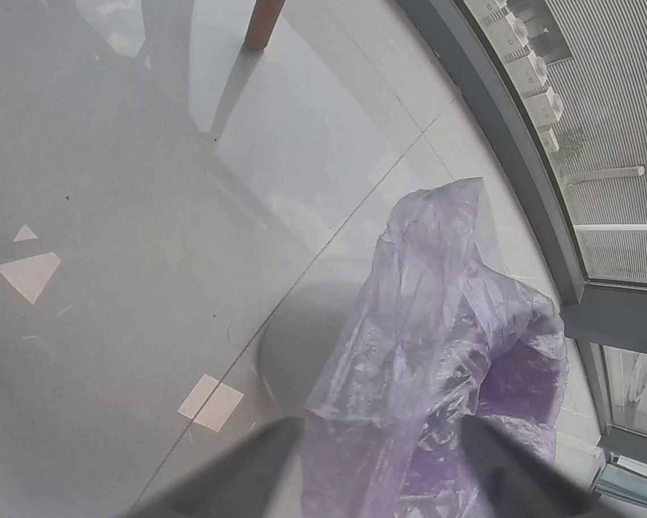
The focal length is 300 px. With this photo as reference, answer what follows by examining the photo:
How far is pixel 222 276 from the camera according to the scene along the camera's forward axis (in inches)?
12.45

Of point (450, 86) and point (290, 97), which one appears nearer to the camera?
point (290, 97)

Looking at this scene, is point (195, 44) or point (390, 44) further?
point (390, 44)

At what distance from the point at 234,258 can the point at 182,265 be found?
0.06m

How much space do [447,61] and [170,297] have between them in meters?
0.53

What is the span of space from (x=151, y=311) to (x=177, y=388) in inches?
3.50

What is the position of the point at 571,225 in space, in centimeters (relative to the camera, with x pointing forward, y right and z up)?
(56.0, 59.1, 8.8)

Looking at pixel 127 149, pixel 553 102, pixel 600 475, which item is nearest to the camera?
pixel 127 149

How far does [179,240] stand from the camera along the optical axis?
0.973 feet

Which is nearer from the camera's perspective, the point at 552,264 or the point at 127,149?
the point at 127,149

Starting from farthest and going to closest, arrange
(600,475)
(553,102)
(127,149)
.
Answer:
(600,475) → (553,102) → (127,149)

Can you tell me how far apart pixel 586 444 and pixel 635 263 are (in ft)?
4.16

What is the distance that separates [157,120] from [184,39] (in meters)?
0.10

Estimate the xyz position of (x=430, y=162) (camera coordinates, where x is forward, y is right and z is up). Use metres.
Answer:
(0.429, 0.162, 0.152)

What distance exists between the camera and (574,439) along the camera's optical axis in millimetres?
870

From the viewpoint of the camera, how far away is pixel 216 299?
31.4cm

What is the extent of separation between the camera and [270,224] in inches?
13.22

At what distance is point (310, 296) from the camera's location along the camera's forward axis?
1.177 ft

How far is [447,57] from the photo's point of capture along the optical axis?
41.4 centimetres

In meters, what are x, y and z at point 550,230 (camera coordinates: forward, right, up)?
(0.535, 0.495, 0.069)

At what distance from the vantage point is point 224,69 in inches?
11.86

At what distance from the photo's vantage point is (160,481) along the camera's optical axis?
0.28 meters

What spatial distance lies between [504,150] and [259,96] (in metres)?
0.44
